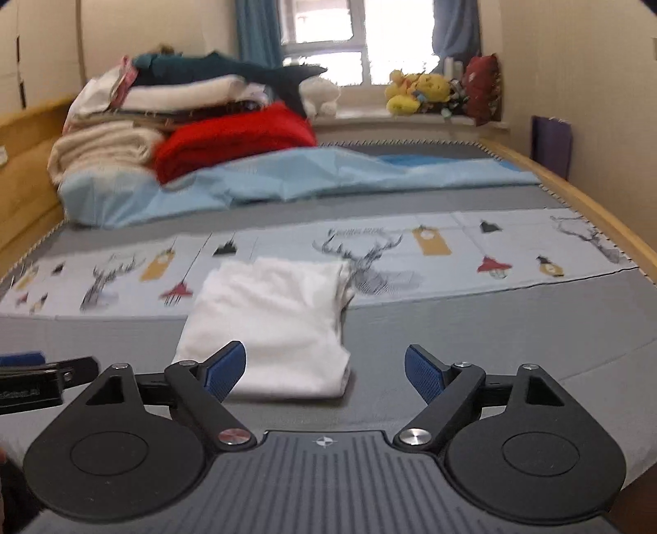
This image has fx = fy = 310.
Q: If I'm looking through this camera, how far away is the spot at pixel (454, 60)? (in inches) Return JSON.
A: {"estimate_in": 56.8}
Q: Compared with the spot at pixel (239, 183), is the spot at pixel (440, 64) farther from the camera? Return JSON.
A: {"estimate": true}
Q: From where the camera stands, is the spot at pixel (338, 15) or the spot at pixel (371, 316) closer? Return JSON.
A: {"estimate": "spot at pixel (371, 316)"}
